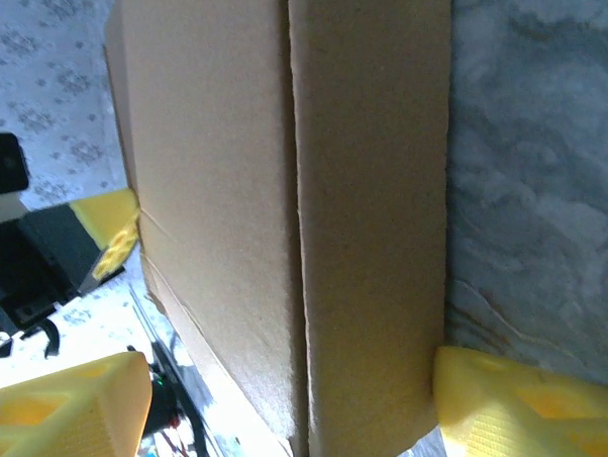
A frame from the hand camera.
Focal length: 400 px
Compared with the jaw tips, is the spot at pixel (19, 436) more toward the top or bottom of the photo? The spot at pixel (19, 436) is nearer the bottom of the photo than the jaw tips.
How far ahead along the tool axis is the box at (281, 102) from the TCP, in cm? About 0.9 centimetres along the axis.
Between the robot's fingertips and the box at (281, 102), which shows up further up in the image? The box at (281, 102) is further up in the image.
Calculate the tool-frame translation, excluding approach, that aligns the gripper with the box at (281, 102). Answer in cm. Move the gripper 0.2 centimetres left and 6.0 centimetres up.
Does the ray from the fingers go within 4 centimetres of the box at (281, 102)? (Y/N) N
